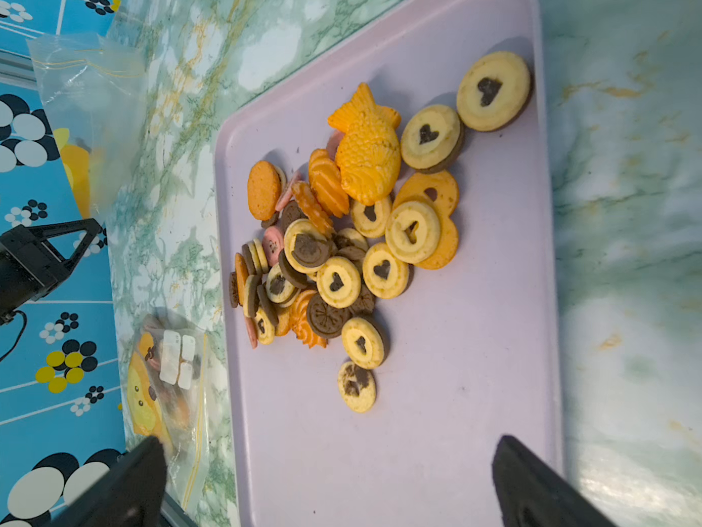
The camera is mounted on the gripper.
- The ziploc bag at (164, 394) doesn't move. Which way, right or left, does the lilac tray at (366, 491) need to travel in the image to reach it? Answer in JSON.
- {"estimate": "left"}
- To reach the ziploc bag at (164, 394), which is stationary, would the lilac tray at (366, 491) move closer to the camera or farther from the camera? Answer in JSON.
- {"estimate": "farther"}
- Can you tell me whether the gripper should move up or down in the image to get away from the lilac tray at (366, 491)? Answer in JSON.
- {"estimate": "up"}
